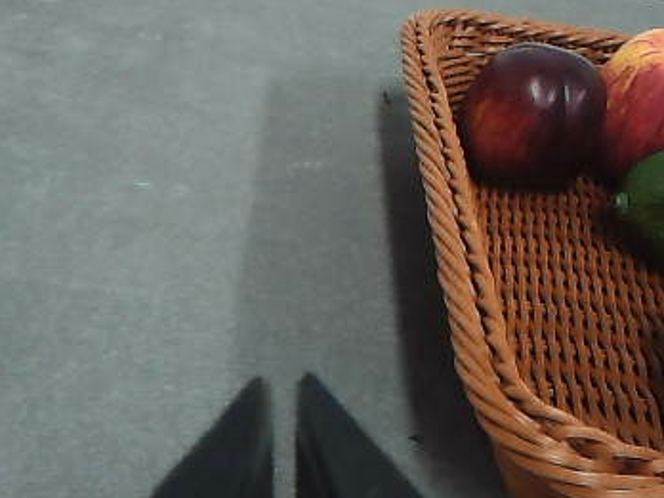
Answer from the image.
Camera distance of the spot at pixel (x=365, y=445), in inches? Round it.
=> around 4 inches
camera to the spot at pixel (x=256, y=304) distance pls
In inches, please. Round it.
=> around 12 inches
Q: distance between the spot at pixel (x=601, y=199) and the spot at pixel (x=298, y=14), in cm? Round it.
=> around 24 centimeters
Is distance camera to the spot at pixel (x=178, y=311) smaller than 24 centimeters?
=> no
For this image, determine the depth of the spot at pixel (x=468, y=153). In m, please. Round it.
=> around 0.39 meters
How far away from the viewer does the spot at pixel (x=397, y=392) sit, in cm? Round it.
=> around 29 centimeters
